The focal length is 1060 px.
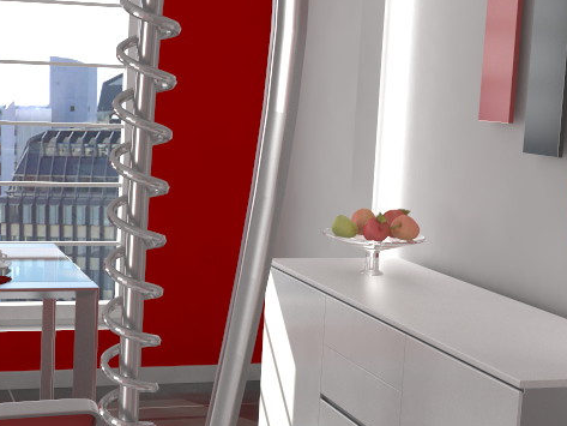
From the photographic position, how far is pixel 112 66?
5.43 meters

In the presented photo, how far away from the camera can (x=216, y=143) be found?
5.57m

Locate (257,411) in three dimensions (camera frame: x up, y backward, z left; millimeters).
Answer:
(-976, -5284, 133)

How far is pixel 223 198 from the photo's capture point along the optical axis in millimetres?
5628

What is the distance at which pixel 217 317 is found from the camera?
5.70 meters

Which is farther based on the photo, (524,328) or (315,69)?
(315,69)

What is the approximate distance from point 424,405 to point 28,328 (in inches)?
107

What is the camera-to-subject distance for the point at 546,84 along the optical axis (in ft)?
12.4

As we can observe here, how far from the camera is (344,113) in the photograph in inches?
193

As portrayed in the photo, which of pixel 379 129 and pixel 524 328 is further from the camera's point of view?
pixel 379 129

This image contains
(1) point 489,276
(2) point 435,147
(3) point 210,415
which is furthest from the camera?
(2) point 435,147

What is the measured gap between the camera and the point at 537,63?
12.5 ft

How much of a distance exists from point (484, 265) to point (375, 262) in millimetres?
413

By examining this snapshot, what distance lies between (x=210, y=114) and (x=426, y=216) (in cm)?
143

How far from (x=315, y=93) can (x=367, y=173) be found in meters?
0.57

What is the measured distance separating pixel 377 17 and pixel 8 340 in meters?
2.41

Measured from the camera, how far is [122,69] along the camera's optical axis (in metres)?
5.46

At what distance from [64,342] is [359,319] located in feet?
7.33

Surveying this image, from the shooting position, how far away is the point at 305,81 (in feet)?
17.5

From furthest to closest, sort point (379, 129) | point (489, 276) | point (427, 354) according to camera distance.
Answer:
point (379, 129), point (489, 276), point (427, 354)

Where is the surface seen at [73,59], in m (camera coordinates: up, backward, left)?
(0.79, -5.36, 1.07)

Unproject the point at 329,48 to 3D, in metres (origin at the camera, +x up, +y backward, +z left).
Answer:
(0.77, -5.06, -0.21)

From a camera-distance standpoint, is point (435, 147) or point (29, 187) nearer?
point (435, 147)
